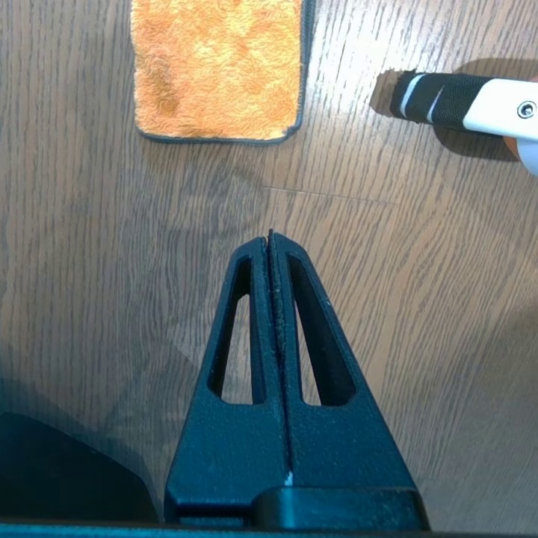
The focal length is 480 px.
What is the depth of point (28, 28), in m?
0.393
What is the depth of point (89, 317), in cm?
48.8
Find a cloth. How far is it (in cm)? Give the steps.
Pixel: (219, 71)
Edge pixels: (134, 71), (306, 71)
Apparent size = 306 - 134 = 172 px
Physical size ~ 14.1 cm
Depth = focal length * physical size / apparent size = 480 * 14.1 / 172 = 39.3 cm
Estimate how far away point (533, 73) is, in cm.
38.9
